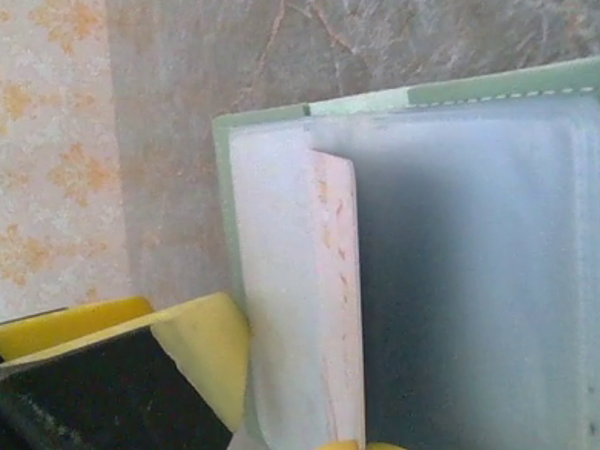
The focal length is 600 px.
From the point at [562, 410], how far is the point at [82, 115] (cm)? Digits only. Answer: 58.4
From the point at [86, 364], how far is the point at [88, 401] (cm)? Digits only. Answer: 0.8
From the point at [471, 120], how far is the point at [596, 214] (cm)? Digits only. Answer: 2.3
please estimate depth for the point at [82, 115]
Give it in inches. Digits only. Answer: 23.2
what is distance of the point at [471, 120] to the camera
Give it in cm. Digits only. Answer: 7.7
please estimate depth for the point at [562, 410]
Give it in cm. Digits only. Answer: 6.8
